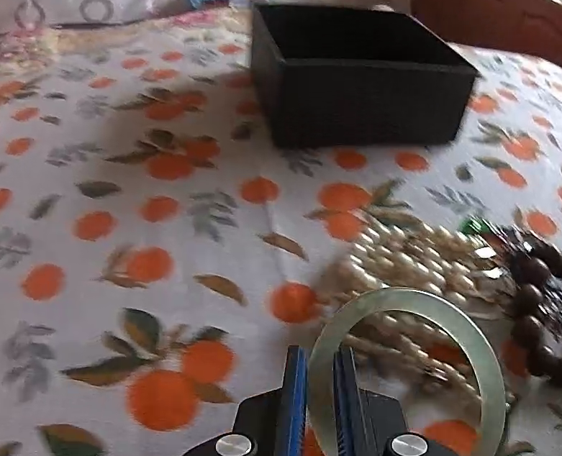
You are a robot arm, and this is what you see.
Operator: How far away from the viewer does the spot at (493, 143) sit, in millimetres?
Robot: Approx. 294 mm
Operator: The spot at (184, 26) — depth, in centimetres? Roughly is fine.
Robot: Approx. 125 cm
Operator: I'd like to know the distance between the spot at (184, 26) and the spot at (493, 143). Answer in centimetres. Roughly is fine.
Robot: Approx. 120 cm
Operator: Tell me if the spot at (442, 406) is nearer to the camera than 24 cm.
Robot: Yes
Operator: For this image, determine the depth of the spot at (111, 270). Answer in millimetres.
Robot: Approx. 190 mm
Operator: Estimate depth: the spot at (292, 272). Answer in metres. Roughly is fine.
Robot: Approx. 0.19 m
